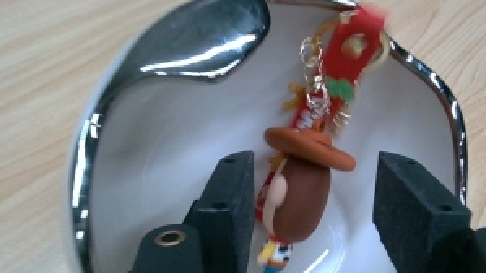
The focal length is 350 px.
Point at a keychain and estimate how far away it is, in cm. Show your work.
Position in the image: (291, 197)
Endpoints: (265, 138), (355, 165)
Apparent span = sqrt((355 - 265)**2 + (165 - 138)**2) = 94 px
Real span ~ 3.2 cm
Distance from the camera = focal length * real span / apparent span = 350 * 3.2 / 94 = 11.9 cm
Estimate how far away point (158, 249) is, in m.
0.07
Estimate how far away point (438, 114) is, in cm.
13.0
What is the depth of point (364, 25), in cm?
11.4
